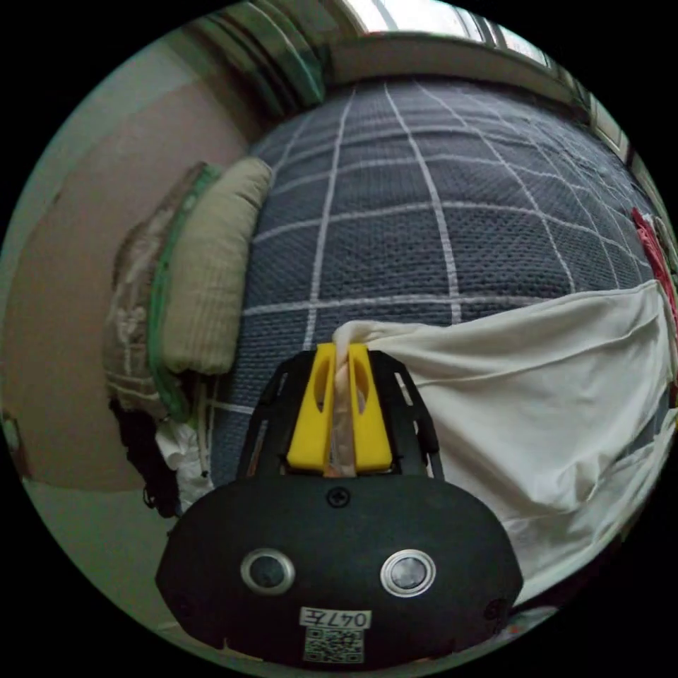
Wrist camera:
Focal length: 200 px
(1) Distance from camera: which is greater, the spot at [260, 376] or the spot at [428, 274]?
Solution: spot at [260, 376]
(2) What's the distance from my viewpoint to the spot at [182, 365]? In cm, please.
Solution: 21.9
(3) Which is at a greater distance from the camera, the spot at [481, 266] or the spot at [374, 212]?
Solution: spot at [374, 212]
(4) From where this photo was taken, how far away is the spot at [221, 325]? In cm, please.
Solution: 25.0
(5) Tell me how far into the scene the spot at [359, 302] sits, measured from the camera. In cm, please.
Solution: 25.2
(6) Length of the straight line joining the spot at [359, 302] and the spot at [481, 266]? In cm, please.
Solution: 16.7
